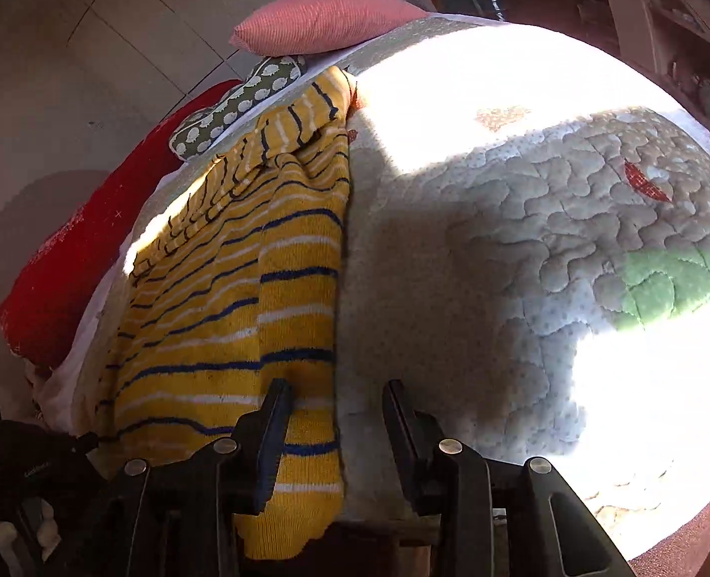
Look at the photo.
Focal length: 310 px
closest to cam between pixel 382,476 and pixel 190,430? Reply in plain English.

Of the two, pixel 382,476 and pixel 190,430, the one nearest the camera is pixel 382,476.

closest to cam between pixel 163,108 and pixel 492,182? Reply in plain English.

Of the two, pixel 163,108 and pixel 492,182, the one nearest the camera is pixel 492,182.

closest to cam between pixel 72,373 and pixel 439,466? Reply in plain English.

Of the two, pixel 72,373 and pixel 439,466, the one nearest the camera is pixel 439,466.

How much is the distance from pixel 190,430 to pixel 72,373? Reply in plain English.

The 3D distance between pixel 190,430 and pixel 72,373 comes to 57.1 centimetres.

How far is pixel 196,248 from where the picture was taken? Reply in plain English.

Pixel 196,248 appears at a camera distance of 30.1 centimetres.

